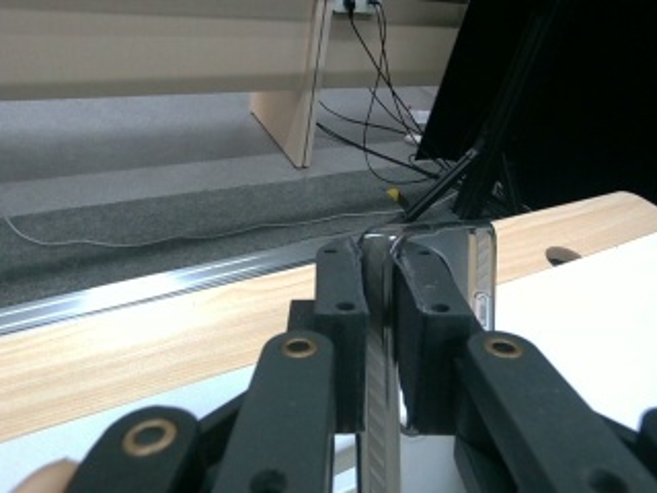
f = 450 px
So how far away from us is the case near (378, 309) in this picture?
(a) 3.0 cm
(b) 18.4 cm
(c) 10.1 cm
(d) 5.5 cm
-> c
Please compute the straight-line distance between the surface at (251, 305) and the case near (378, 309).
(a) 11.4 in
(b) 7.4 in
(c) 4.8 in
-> a
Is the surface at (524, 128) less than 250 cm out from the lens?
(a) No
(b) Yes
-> b
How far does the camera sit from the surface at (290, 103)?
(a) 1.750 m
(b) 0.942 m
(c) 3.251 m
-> a
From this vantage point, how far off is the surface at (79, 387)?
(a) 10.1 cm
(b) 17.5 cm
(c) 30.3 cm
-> c
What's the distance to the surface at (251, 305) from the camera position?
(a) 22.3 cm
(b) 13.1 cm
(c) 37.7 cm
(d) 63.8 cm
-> c
